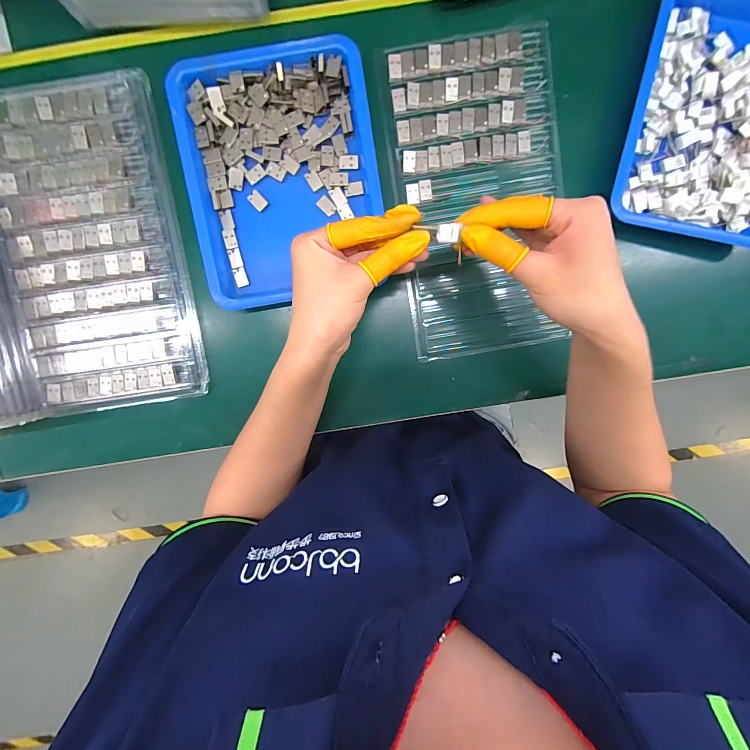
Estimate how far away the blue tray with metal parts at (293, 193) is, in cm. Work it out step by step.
Edges: (241, 50), (288, 302)
True span ≈ 24.1 cm
Span in the image = √((288 − 241)² + (302 − 50)²) = 256 px
Focal length ≈ 340 px
Distance from the camera = focal length × true span / span in the image = 340 × 24.1 / 256 = 32.0 cm
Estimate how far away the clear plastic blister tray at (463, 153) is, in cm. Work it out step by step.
Edges: (454, 36), (500, 350)
True span ≈ 31.2 cm
Span in the image = √((500 − 454)² + (350 − 36)²) = 317 px
Distance from the camera = focal length × true span / span in the image = 340 × 31.2 / 317 = 33.5 cm
